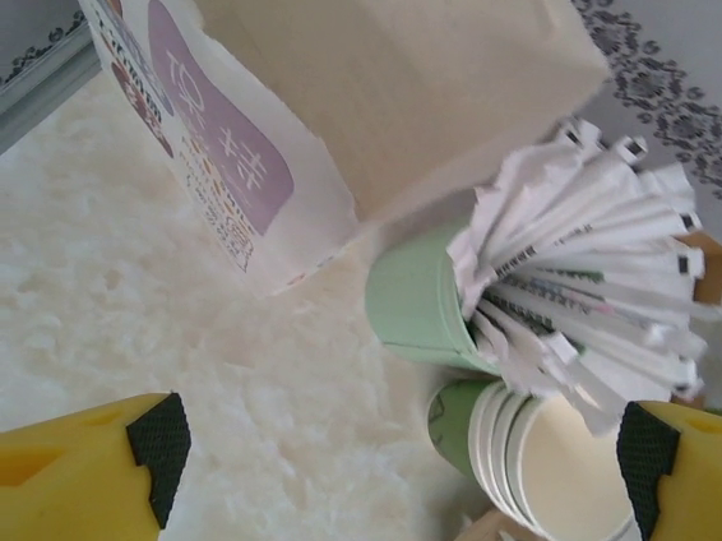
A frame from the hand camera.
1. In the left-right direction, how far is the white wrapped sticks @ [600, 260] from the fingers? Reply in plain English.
Roughly 116 millimetres right.
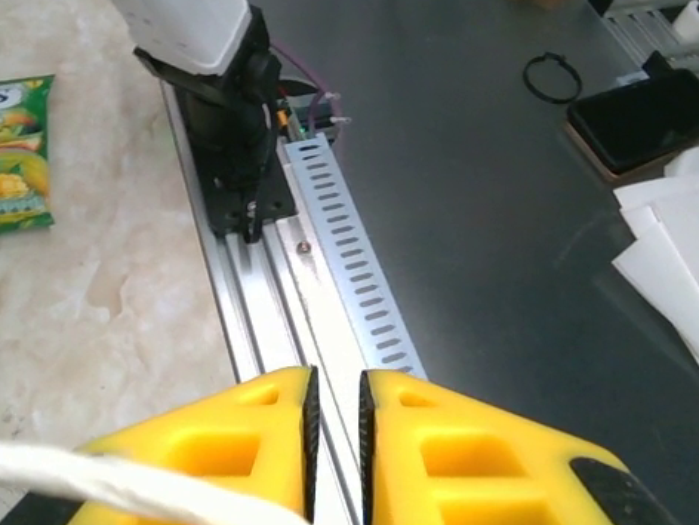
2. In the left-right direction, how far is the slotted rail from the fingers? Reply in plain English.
Roughly 3 millimetres right.
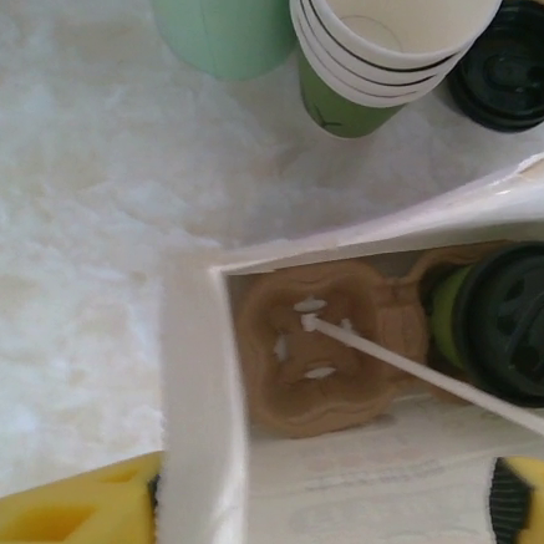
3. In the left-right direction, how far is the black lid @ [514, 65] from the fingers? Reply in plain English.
Roughly 125 millimetres right.
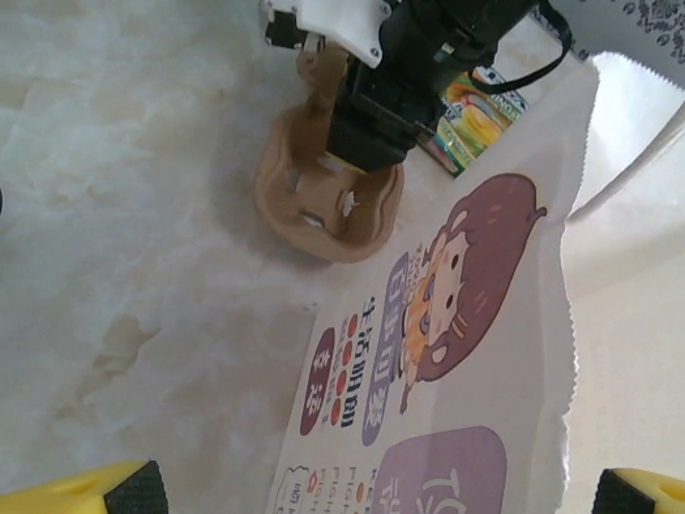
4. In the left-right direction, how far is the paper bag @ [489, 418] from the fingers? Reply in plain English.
Roughly 29 millimetres right.
